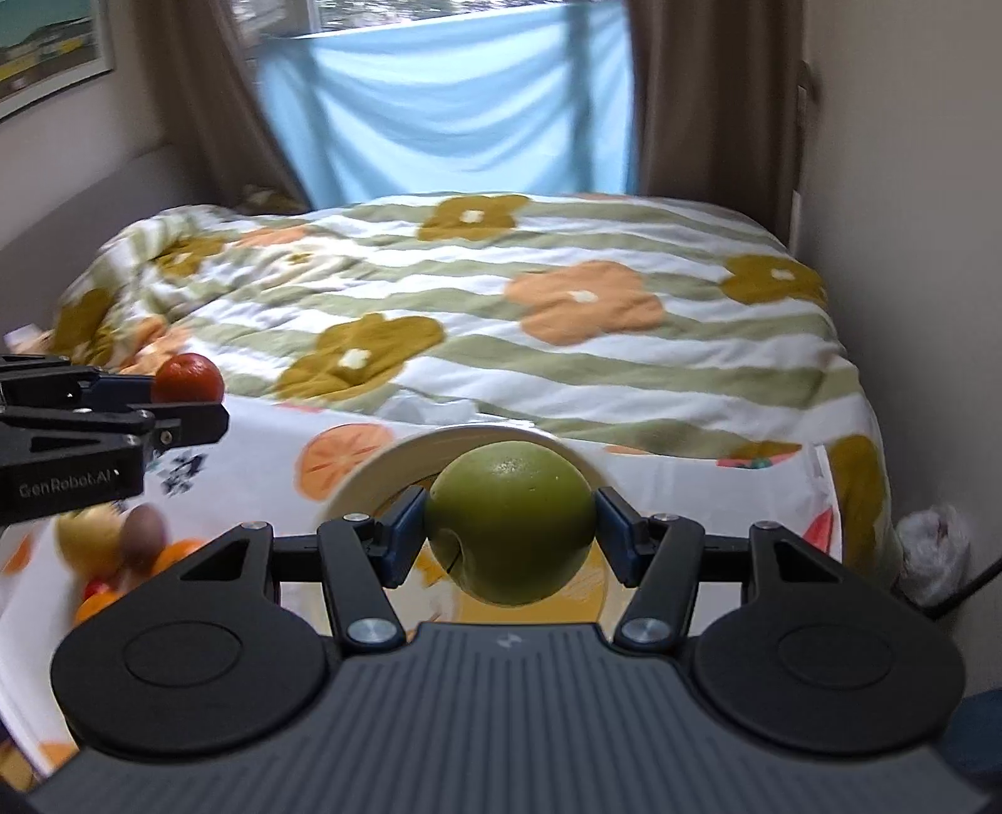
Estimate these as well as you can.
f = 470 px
Which way in the image, up or down, should the robot move the mandarin to put it at the green apple?
(a) down
(b) up
(a) down
Which side of the image should the mandarin move toward to become horizontally centred?
(a) right
(b) left
(a) right
Is the mandarin on the right-hand or left-hand side of the green apple in this picture?
(a) left
(b) right
(a) left
is the green apple too wide for a gripper opening of 3.5 inches?
(a) Yes
(b) No
(b) No
